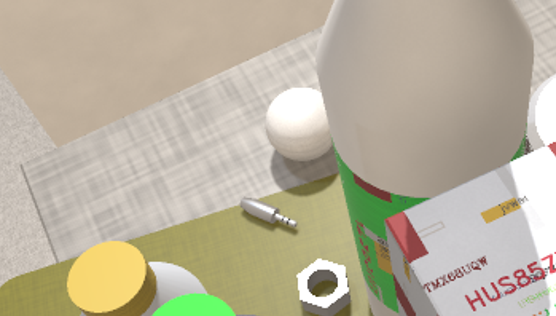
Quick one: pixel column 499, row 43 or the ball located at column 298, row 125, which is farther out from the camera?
ball located at column 298, row 125
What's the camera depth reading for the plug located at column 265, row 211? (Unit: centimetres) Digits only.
47.6
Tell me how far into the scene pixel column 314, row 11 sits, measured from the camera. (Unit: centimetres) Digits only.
86.1
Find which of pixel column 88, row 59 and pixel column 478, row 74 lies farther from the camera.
pixel column 88, row 59
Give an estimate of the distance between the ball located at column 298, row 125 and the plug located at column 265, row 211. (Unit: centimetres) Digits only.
5.2
